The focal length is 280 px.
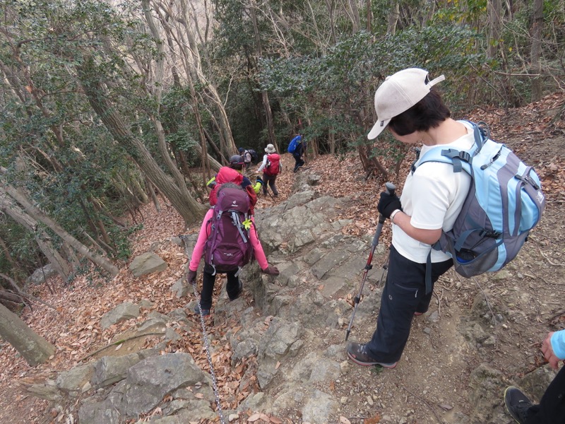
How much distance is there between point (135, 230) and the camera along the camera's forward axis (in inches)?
329

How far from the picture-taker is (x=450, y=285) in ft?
11.4

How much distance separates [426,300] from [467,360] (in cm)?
63

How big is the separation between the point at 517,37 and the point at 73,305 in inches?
603

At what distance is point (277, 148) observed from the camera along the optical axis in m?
19.6

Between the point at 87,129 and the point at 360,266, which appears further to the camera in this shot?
the point at 87,129

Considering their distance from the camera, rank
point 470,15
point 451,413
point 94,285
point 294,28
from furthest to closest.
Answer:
1. point 294,28
2. point 94,285
3. point 470,15
4. point 451,413

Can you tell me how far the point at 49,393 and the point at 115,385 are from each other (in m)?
1.13

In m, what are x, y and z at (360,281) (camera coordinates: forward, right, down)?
(4.12, 1.13, 1.01)

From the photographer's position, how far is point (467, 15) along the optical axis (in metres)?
6.32

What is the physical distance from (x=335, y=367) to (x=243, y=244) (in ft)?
6.32

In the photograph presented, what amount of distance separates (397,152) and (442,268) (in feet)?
14.5

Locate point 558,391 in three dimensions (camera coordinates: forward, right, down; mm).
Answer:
(1618, 1573, 1021)

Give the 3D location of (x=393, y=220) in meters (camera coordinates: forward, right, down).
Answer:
(2.04, 0.80, 0.06)

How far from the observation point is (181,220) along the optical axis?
1047 cm

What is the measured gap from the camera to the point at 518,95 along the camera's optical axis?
7688 mm

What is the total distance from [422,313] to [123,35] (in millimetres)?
7956

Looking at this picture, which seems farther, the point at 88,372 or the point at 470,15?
the point at 470,15

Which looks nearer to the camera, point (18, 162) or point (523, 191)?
point (523, 191)

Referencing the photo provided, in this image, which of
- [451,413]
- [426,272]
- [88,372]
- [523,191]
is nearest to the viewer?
[523,191]

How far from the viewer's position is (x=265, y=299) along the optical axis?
186 inches

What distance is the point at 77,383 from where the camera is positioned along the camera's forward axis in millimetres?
3992

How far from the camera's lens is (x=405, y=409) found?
247 cm
